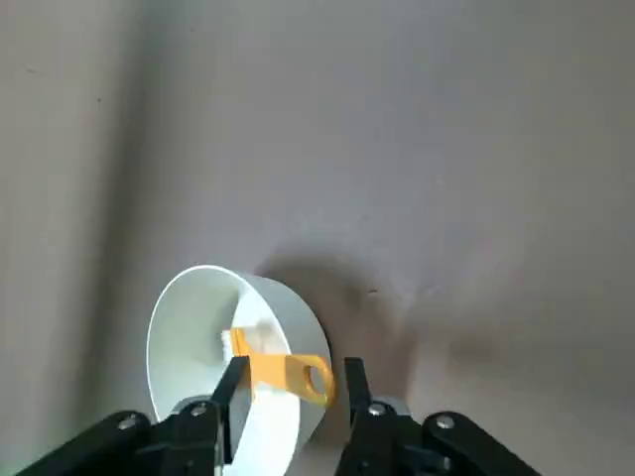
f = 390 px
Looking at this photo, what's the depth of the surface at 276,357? About 173 millimetres
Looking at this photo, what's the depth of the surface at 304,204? About 220 millimetres
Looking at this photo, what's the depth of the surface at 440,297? About 176 millimetres
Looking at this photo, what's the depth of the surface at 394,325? About 189 millimetres
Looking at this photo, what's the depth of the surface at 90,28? About 365 millimetres
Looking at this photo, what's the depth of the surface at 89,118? About 367 millimetres
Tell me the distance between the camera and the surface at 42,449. About 430 millimetres
